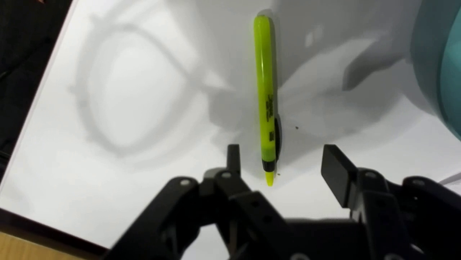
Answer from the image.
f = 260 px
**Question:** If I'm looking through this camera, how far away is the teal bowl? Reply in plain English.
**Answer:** In camera coordinates, the teal bowl has a depth of 0.145 m.

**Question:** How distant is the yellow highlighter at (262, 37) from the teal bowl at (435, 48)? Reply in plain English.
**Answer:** In the real scene, the teal bowl at (435, 48) and the yellow highlighter at (262, 37) are separated by 0.099 m, point to point.

